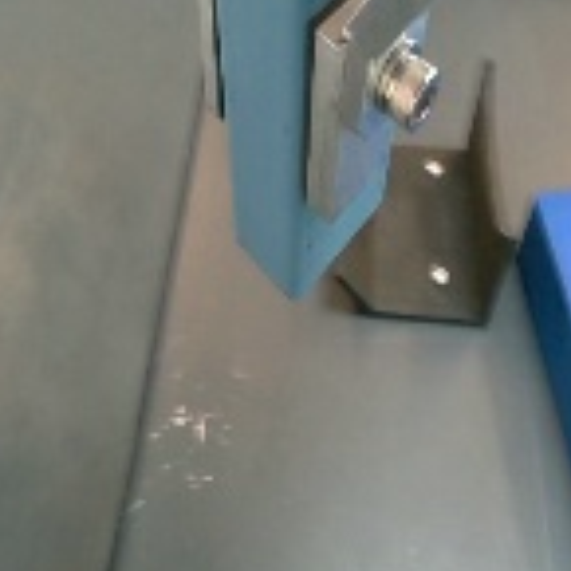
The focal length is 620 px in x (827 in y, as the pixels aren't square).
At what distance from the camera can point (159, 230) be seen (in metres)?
0.444

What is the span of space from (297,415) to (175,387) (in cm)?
8.2

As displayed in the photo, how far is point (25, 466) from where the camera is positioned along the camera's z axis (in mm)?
330

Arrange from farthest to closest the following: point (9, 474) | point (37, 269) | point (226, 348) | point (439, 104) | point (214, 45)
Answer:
point (439, 104) → point (226, 348) → point (37, 269) → point (9, 474) → point (214, 45)

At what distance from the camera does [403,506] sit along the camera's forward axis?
1.229 ft

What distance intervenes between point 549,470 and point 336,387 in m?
0.134

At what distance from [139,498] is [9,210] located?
6.03 inches

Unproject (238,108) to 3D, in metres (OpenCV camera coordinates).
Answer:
(-0.011, -0.030, 0.135)

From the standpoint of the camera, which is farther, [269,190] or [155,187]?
[155,187]

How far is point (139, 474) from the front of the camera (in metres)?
0.384

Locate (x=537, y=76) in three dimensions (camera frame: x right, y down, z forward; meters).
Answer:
(0.218, -0.136, 0.534)

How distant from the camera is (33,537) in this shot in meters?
0.324

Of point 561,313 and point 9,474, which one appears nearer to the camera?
point 9,474

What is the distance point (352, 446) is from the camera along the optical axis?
391 millimetres

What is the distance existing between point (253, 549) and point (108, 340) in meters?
0.132

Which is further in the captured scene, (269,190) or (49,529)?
(49,529)

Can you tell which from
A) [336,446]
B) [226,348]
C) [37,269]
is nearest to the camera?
[37,269]

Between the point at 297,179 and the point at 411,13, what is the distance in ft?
0.133

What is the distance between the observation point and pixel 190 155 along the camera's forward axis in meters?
0.499

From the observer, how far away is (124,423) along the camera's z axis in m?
0.381

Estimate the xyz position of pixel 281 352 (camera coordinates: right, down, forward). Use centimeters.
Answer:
(-0.3, 3.4, 42.0)

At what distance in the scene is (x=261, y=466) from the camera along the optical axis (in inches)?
15.19

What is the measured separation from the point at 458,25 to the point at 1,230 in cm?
41.9
